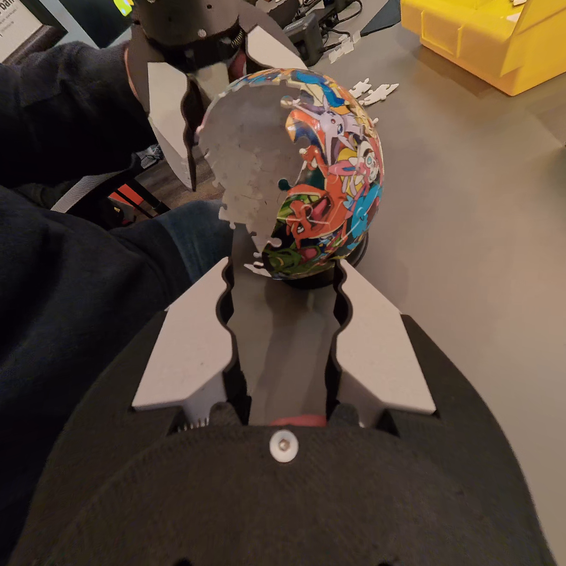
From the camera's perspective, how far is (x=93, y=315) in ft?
0.65

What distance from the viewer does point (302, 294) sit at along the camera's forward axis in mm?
204

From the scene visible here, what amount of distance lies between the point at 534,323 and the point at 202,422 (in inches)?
6.74

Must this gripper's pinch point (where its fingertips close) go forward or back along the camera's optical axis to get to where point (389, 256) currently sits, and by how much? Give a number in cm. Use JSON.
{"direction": "forward", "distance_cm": 3.2}

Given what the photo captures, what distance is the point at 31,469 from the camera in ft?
0.48

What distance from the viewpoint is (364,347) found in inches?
3.03

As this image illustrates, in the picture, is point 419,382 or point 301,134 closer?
point 419,382

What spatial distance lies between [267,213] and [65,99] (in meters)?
0.30

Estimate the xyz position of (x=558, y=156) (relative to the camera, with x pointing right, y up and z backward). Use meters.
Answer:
(0.191, 0.087, -0.164)

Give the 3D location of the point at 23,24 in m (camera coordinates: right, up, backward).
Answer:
(-0.448, 0.446, -0.409)

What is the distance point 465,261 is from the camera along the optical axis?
15.9 cm

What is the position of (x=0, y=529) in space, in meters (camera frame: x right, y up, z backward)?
(-0.156, -0.136, -0.131)

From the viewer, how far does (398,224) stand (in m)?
0.20

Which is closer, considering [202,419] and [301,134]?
[202,419]

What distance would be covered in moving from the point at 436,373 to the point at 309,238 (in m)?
0.08

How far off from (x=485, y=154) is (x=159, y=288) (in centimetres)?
32.3

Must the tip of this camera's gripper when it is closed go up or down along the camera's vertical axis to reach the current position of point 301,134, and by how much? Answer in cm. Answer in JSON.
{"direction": "up", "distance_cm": 5.1}

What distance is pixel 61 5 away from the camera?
8.063 ft

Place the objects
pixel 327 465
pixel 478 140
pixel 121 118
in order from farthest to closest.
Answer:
pixel 121 118, pixel 478 140, pixel 327 465

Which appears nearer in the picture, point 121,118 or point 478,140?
point 478,140

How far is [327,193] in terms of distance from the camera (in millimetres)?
110

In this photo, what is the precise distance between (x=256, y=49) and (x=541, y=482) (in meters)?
0.30

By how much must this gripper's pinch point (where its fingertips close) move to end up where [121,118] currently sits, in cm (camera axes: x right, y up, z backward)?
(-17.9, 16.7, -10.9)

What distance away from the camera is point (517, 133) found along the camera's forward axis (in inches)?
7.35

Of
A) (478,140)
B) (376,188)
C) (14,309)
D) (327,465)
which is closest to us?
(327,465)

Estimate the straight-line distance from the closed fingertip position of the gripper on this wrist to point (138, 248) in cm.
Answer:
22.8

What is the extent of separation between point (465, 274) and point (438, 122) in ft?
0.56
